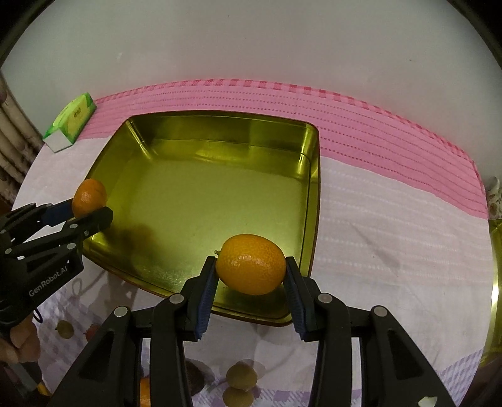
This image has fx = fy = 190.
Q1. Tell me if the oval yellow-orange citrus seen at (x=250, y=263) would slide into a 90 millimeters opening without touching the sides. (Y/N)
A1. Y

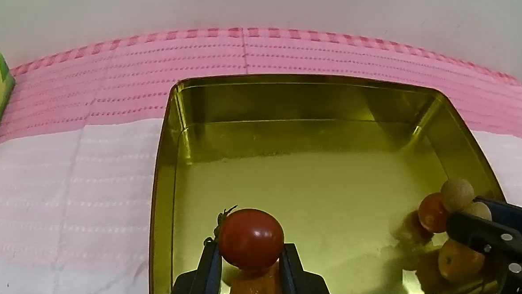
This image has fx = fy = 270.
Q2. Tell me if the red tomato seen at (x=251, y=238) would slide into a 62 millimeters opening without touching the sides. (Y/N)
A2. Y

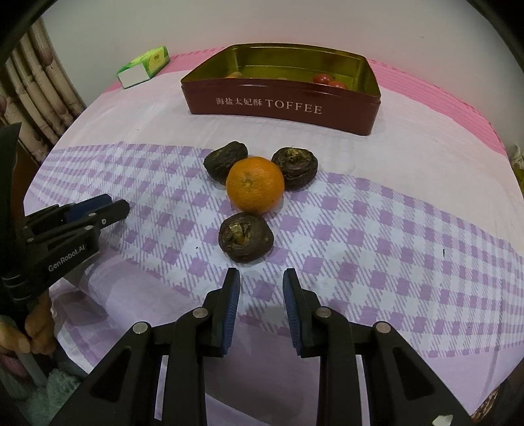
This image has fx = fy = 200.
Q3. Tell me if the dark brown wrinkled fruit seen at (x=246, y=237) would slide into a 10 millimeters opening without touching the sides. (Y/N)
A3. N

